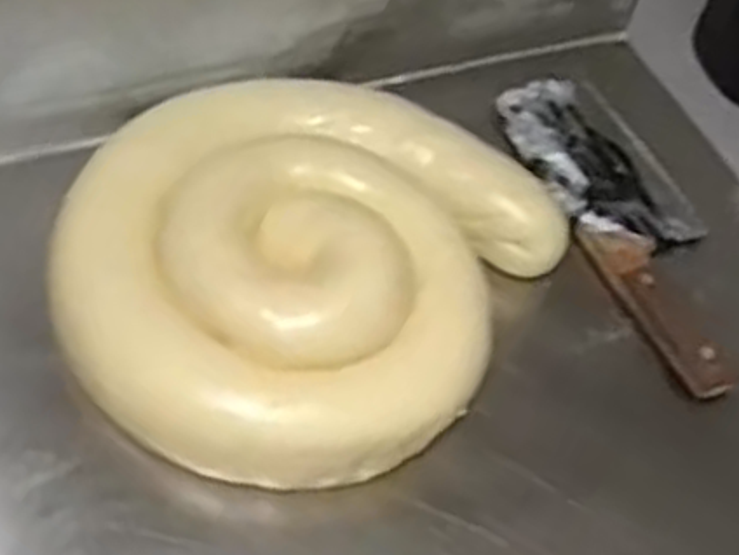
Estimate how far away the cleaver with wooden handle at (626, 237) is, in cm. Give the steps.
Opposite edges: (526, 81), (735, 383)
Physical size ≈ 24.9 cm
Apparent size = sqrt((735 - 526)^2 + (383 - 81)^2) = 367 px
Focal length ≈ 1150 px
Distance from the camera = focal length * physical size / apparent size = 1150 * 24.9 / 367 = 78.0 cm
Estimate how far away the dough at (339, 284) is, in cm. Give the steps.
Opposite edges: (46, 261), (561, 261)
Physical size ≈ 31.8 cm
Apparent size = 561 - 46 = 515 px
Distance from the camera = focal length * physical size / apparent size = 1150 * 31.8 / 515 = 71.0 cm
